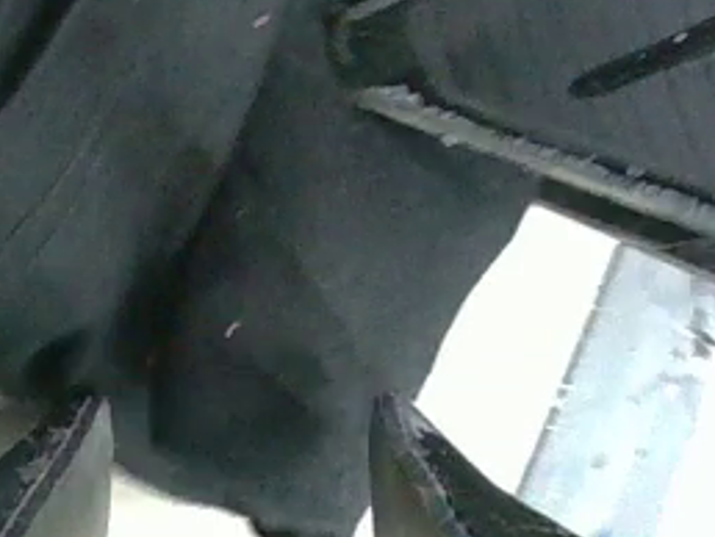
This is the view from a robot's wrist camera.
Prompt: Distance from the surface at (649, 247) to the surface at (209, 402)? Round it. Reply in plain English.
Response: I'd say 8 cm.

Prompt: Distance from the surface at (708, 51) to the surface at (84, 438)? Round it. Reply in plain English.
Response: I'd say 9 cm.

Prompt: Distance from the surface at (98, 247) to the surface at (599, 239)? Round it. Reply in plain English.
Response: I'd say 20 cm.

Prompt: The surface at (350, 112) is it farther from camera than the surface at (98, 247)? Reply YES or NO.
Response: YES.

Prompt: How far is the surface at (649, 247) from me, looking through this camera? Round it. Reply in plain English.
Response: The camera is 18 cm from the surface at (649, 247).

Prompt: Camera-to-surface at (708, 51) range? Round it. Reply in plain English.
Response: It's 14 cm away.

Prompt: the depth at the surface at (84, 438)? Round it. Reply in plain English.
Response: 12 cm from the camera.

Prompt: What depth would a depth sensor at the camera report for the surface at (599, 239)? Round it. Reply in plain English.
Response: The camera is 31 cm from the surface at (599, 239).

